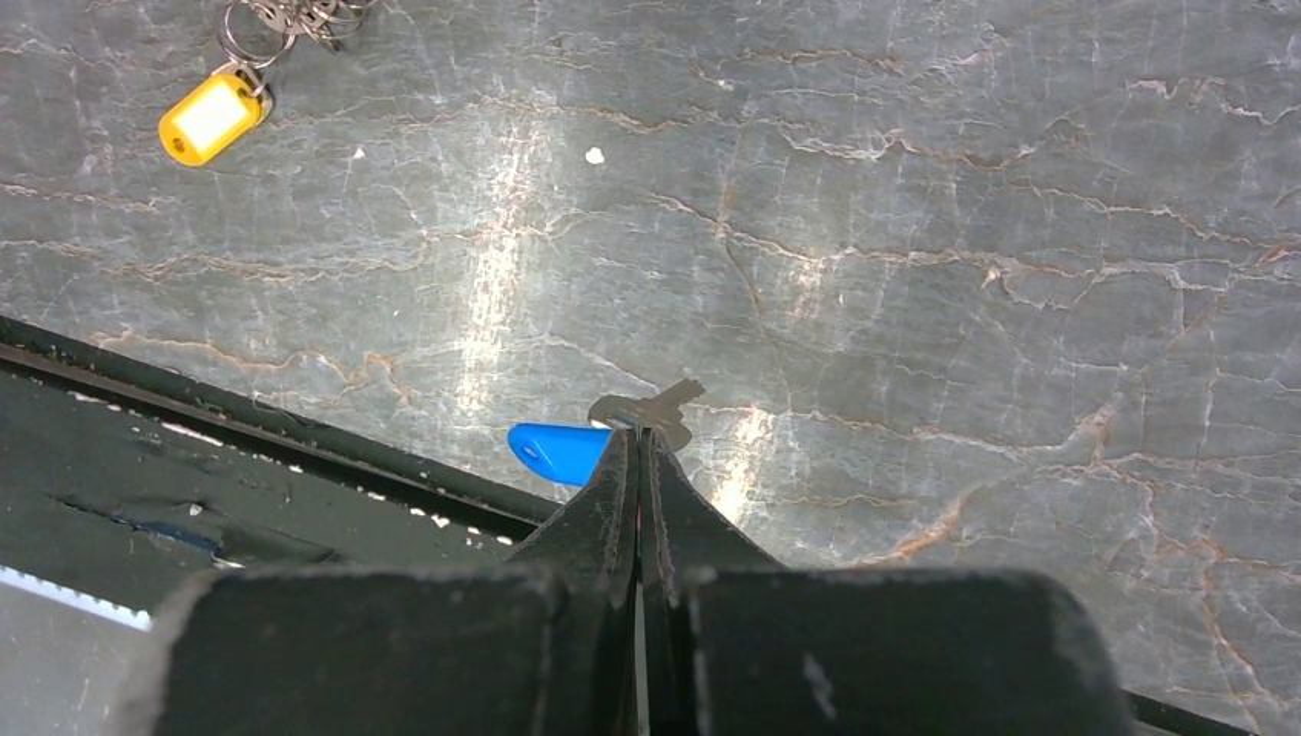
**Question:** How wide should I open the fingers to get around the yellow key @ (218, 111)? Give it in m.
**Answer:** Best guess: 0.024 meters.

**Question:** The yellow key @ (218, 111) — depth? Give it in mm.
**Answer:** Around 266 millimeters.

